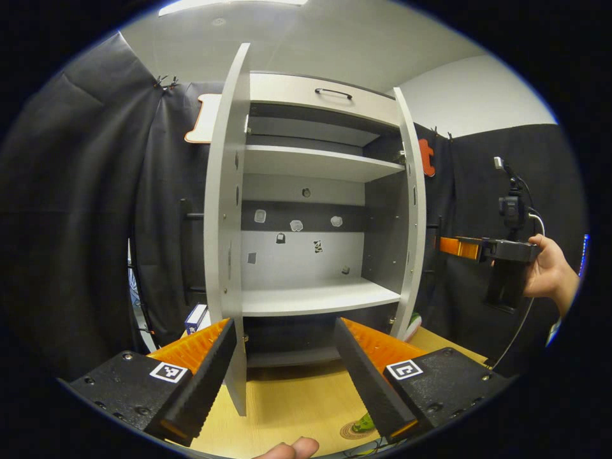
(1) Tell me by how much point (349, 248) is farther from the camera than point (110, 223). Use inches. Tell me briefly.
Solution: The camera's distance to point (349, 248) is greater than its distance to point (110, 223) by 13.3 inches.
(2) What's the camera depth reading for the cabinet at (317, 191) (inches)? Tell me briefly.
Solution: The distance between the lens and the cabinet at (317, 191) is 28.8 inches.
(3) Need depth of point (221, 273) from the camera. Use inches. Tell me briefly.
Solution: In this image, the depth of point (221, 273) is roughly 7.6 inches.
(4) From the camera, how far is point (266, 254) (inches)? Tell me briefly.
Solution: The camera is separated from point (266, 254) by 27.3 inches.
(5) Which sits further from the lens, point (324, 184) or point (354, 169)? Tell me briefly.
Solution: When point (354, 169) and point (324, 184) are compared by camera distance, the farther is point (324, 184).
